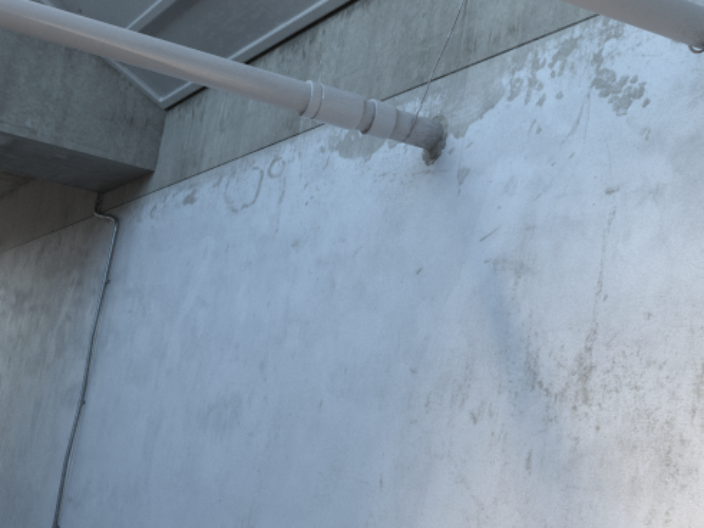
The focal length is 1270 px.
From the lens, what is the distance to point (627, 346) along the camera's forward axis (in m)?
2.94

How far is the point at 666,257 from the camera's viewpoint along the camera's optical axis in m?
2.88

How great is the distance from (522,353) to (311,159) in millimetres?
1779

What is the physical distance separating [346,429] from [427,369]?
0.50 metres

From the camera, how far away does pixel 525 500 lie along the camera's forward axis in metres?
3.15

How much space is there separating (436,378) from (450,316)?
0.18 metres

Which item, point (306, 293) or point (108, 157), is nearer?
point (306, 293)

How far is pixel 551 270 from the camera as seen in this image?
129 inches

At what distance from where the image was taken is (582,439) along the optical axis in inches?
118

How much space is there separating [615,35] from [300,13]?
2147 millimetres

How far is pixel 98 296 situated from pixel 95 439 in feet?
3.25

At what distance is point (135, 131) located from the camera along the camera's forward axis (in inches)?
268

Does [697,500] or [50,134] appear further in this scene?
[50,134]

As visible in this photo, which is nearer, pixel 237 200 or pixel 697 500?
pixel 697 500

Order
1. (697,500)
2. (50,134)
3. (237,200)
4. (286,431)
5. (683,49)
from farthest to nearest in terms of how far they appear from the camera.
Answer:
(50,134)
(237,200)
(286,431)
(683,49)
(697,500)

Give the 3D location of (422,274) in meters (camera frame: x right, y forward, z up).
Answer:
(0.21, 3.87, -0.03)

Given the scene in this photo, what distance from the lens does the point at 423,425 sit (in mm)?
3665

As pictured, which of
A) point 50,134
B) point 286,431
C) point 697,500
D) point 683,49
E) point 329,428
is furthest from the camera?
point 50,134

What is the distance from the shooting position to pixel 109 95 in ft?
22.2

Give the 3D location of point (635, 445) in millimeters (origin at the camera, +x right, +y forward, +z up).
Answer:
(609, 2837, -390)

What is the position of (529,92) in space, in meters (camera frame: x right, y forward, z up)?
(0.49, 3.54, 0.47)

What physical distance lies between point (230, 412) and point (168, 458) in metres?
0.69

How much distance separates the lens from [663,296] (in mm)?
2862
